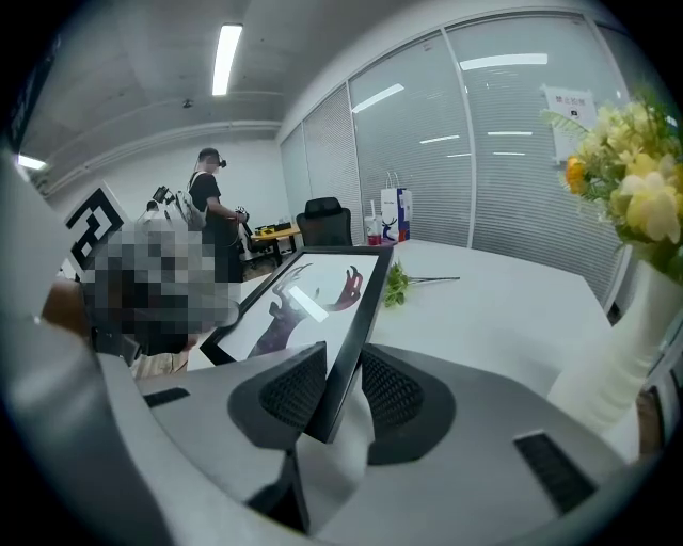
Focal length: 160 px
camera-to-surface at (301, 176) distance	2.5 m
nearest to cam (the surface at (397, 154)|the surface at (358, 176))	The surface at (397, 154)
the surface at (313, 142) depth	2.0 m
the surface at (307, 142) distance from lens	2.0 m
depth to the surface at (232, 158)	2.6 m
straight-line distance the surface at (307, 142) to the surface at (349, 415)	2.9 m
Euclidean the surface at (313, 142)–the surface at (358, 176)	1.1 m
